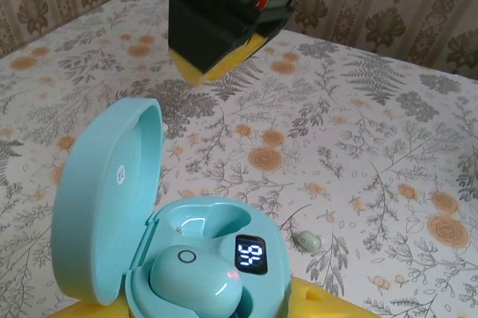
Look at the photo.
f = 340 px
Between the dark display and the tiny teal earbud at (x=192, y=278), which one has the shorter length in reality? dark display
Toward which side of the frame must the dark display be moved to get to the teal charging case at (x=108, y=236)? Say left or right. left
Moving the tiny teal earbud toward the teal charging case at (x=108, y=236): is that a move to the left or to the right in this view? left
